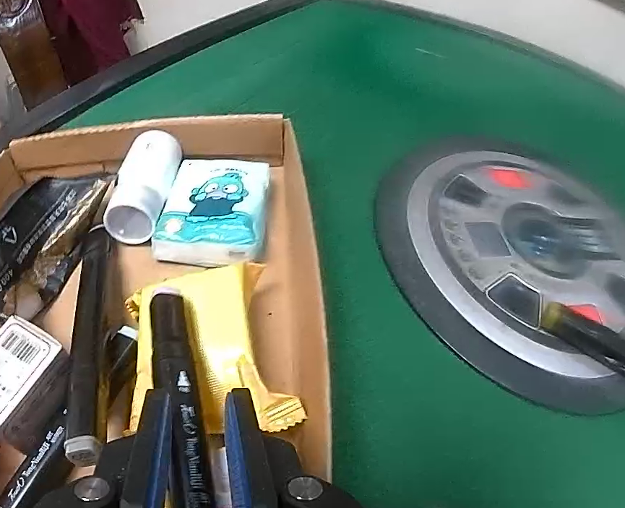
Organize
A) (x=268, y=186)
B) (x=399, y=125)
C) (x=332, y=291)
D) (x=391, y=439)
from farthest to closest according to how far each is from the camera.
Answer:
(x=399, y=125), (x=268, y=186), (x=332, y=291), (x=391, y=439)

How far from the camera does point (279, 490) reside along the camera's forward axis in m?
0.08

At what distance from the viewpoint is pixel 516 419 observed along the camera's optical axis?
0.18 m

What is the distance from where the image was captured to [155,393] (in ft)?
0.35

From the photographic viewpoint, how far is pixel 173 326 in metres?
0.15

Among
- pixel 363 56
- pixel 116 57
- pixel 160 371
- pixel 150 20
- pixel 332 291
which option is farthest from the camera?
pixel 150 20

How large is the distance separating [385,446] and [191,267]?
0.13 metres

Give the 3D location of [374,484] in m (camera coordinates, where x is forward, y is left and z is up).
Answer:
(0.156, -0.029, -0.087)

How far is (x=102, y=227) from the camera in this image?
222 millimetres

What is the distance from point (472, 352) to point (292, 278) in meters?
0.10

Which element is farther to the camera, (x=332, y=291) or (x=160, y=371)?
(x=332, y=291)

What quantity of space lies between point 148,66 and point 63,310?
31.2cm

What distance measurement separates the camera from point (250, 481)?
0.08 m

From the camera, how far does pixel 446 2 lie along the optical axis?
1096mm

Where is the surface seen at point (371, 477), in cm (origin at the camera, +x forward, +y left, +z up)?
(15.8, -2.7, -8.5)

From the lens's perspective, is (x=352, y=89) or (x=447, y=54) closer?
(x=352, y=89)

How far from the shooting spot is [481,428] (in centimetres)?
17.4

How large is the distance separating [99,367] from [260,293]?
0.09 metres

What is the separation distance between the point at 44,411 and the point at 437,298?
0.19 meters

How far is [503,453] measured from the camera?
16.6cm

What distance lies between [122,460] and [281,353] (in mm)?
116

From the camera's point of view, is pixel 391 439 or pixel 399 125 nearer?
pixel 391 439

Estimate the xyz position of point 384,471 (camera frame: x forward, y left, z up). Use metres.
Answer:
(0.160, -0.032, -0.083)
